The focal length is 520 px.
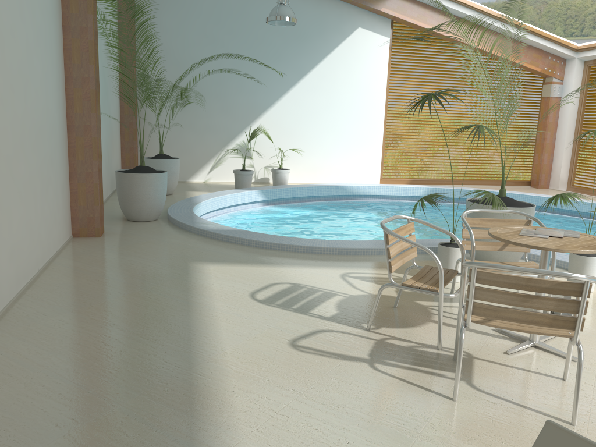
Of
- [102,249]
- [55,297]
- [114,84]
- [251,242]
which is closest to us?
[55,297]

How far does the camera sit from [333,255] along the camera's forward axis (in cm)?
541

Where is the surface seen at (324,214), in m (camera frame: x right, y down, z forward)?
(0.48, -0.16, 9.35)

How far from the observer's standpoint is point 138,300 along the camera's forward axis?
3.86 m

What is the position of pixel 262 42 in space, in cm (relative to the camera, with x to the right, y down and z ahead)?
(-75, -382, 1086)

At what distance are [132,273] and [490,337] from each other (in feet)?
9.71

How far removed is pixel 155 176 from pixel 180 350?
12.9 feet

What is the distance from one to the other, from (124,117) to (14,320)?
7.56 m

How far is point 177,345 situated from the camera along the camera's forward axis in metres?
3.13

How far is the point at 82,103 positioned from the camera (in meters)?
5.49

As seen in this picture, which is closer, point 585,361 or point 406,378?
point 406,378

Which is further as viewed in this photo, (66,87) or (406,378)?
(66,87)

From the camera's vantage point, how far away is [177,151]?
10.9 metres

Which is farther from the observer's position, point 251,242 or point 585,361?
point 251,242

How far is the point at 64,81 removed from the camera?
17.7 feet

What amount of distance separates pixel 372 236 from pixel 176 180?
3712 millimetres

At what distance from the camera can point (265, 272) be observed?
4704 millimetres

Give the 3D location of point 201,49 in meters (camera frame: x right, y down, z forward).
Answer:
(-2.00, -3.58, 10.63)

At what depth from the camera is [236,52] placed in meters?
10.8

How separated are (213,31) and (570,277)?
974 centimetres

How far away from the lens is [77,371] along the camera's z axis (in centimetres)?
277

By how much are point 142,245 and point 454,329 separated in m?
3.39

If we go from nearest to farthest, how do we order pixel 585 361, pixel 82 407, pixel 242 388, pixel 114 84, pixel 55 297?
pixel 82 407 < pixel 242 388 < pixel 585 361 < pixel 55 297 < pixel 114 84
